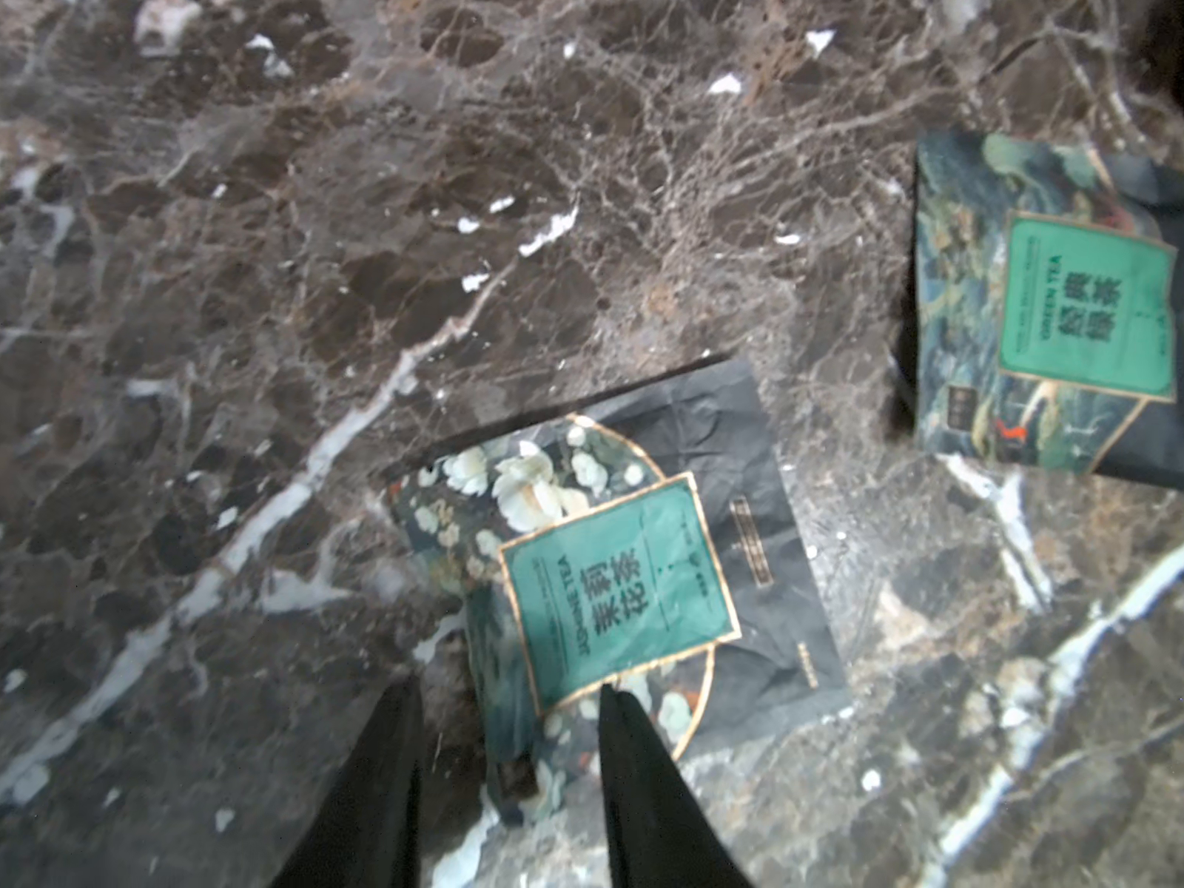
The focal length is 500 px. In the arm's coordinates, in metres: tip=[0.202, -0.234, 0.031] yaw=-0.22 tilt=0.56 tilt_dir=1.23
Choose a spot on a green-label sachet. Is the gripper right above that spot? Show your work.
Green-label sachet: pixel (619, 583)
Going straight down, the gripper lands at: (526, 679)
Gap right in the image ≈ 0.021 m
Gap up in the image ≈ 0.019 m
Image right, in the arm's axes = (cos(yaw), sin(yaw)) = (cos(-0.22), sin(-0.22)) = (0.976, -0.218)
Image up, in the arm's axes = (-sin(yaw), cos(yaw)) = (0.218, 0.976)
Move = gap right × image right + gap up × image up = 0.021 × (0.976, -0.218) + 0.019 × (0.218, 0.976) = (0.025, 0.014) m
New position = tip + move = (0.202, -0.234) + (0.025, 0.014) = (0.227, -0.220) m
Length of the move = √(0.025² + 0.014²) = 0.029 m
Lined up (within 0.02 m)? 0.029 ≥ 0.02, so no
